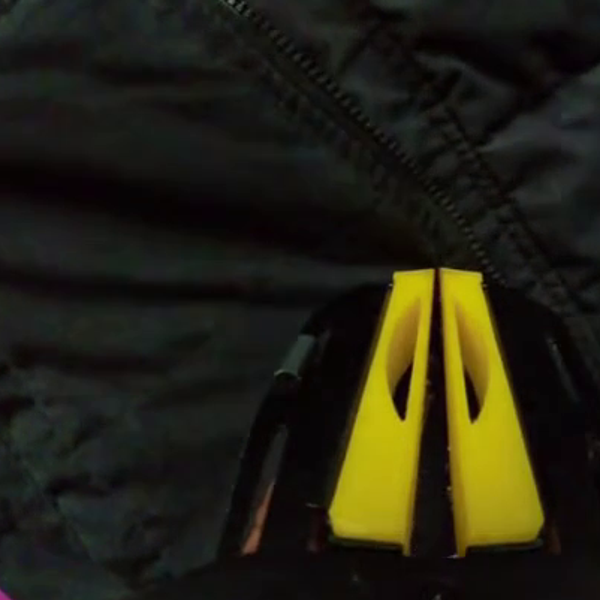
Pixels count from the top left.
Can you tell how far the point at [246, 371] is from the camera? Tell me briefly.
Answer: That's 0.144 meters.
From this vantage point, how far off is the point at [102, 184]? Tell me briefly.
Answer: Its depth is about 0.125 meters.
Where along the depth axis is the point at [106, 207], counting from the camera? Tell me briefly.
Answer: It's about 0.127 meters away.
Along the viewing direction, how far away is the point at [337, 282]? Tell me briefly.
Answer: Roughly 0.132 meters from the viewpoint.
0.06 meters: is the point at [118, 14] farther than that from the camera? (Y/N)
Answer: Y.
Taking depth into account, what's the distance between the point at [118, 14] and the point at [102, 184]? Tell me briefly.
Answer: About 0.053 meters apart.
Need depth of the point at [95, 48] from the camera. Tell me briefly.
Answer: The point at [95, 48] sits about 0.113 meters away.
